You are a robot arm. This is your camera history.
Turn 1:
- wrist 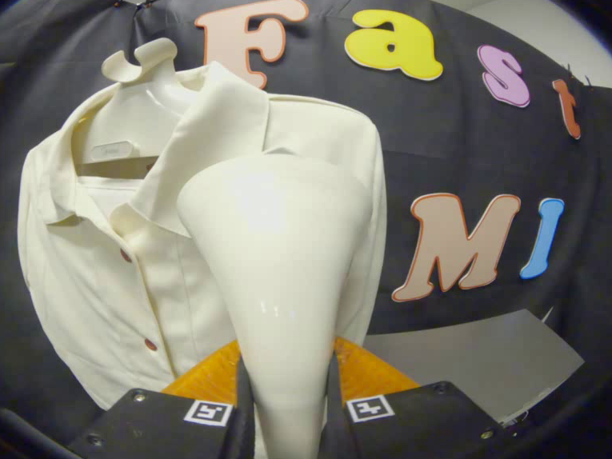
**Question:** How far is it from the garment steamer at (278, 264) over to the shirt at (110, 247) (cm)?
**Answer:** It comes to 15.2 centimeters.

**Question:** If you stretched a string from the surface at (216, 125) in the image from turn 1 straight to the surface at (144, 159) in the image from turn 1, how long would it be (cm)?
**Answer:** Close to 7.0 centimeters.

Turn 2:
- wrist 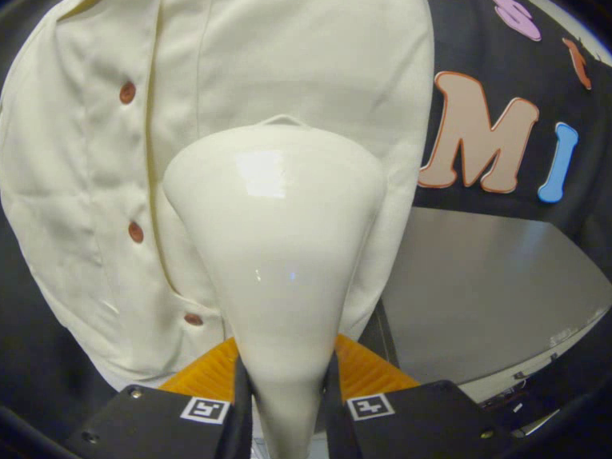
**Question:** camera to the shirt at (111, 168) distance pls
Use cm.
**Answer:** The camera is 12.2 centimeters from the shirt at (111, 168).

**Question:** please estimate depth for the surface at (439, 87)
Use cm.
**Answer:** Somewhere near 39.5 centimeters.

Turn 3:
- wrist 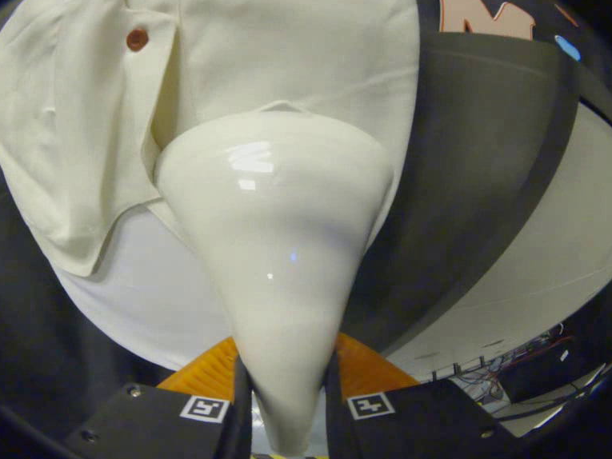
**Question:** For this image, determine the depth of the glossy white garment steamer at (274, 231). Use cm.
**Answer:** 10.4 centimeters.

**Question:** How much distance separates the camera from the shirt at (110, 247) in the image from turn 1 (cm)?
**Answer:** Around 15.8 centimeters.

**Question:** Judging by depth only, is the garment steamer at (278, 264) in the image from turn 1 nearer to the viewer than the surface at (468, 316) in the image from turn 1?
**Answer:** yes

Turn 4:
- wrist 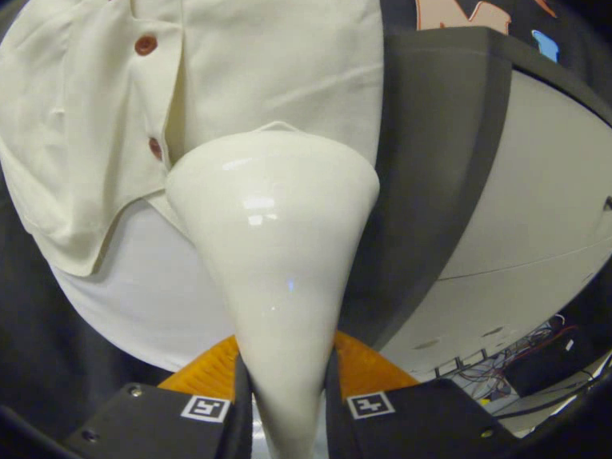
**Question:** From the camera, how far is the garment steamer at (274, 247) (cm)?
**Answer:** It's about 10.1 centimeters away.

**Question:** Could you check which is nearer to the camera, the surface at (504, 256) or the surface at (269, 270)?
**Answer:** The surface at (269, 270), I think.

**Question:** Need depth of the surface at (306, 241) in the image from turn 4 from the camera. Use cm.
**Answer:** It's roughly 10.3 centimeters from the lens.

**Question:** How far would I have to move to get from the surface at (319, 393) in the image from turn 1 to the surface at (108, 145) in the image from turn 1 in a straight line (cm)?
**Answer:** Close to 23.6 centimeters.

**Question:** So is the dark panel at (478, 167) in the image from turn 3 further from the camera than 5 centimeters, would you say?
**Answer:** yes

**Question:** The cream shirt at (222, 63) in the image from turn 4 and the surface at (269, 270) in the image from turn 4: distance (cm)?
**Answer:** It's about 12.2 centimeters.

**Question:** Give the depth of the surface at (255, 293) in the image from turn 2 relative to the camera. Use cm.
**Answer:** 10.0 centimeters or so.

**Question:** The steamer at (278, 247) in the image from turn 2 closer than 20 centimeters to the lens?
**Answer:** yes

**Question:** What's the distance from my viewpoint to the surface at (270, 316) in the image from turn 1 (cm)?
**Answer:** Its depth is about 9.8 centimeters.

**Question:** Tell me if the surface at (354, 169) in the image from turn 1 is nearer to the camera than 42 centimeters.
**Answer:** yes

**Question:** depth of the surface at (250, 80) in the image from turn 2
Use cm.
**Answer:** 10.8 centimeters, roughly.

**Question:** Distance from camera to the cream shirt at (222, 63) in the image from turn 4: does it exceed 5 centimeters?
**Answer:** yes

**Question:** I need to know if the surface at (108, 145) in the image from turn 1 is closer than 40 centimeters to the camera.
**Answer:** yes

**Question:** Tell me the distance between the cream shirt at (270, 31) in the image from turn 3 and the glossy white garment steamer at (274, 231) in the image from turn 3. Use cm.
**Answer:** Roughly 10.4 centimeters.

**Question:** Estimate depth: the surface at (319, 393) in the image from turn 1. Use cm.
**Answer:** Somewhere near 9.5 centimeters.

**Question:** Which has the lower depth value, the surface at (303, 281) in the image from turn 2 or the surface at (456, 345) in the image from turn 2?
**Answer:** The surface at (303, 281) in the image from turn 2, it seems.

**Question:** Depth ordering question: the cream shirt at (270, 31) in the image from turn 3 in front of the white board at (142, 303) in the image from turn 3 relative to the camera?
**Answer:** yes

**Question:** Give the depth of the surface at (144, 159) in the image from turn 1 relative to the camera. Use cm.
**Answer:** It's about 16.0 centimeters away.

